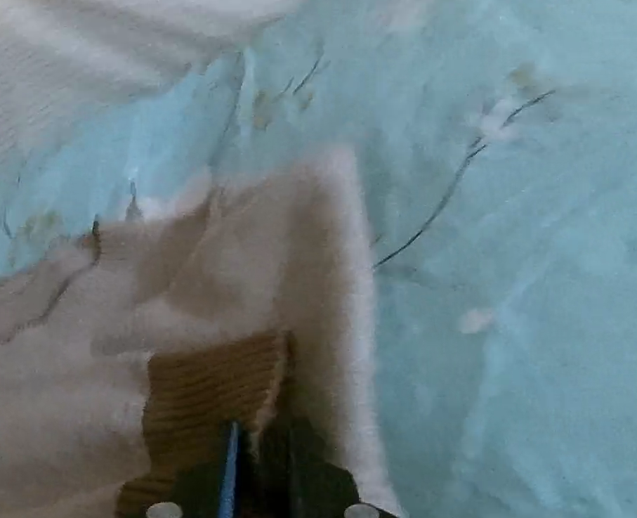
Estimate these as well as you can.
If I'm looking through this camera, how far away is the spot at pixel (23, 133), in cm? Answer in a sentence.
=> Looking through the camera, the spot at pixel (23, 133) is about 38.9 cm away.
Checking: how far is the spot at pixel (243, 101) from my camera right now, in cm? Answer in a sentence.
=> Measured from the camera, the spot at pixel (243, 101) is 30.6 cm away.
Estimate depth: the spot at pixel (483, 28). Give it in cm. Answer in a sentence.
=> Relative to the camera, the spot at pixel (483, 28) sits at a depth of 25.2 cm.
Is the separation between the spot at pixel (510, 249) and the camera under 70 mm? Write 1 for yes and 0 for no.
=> 0
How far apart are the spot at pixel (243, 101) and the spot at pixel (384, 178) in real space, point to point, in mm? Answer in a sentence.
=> The straight-line distance between the spot at pixel (243, 101) and the spot at pixel (384, 178) is 156 mm.
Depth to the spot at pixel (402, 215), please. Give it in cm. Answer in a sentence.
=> From the lens, the spot at pixel (402, 215) is about 18.4 cm away.
